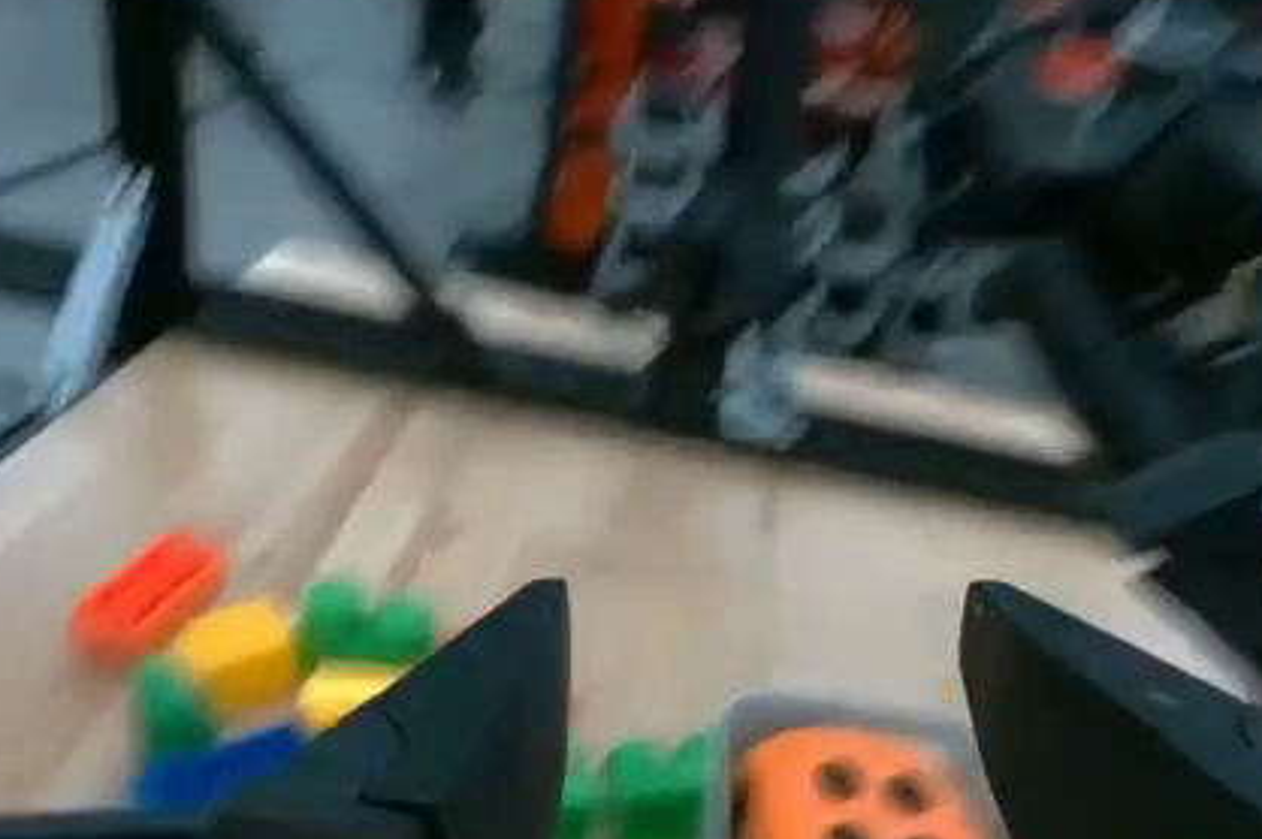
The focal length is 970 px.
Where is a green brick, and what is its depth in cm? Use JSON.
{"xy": [170, 704], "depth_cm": 35.5}
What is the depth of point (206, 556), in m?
0.456
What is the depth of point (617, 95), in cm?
253.8
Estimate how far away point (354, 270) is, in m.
0.785
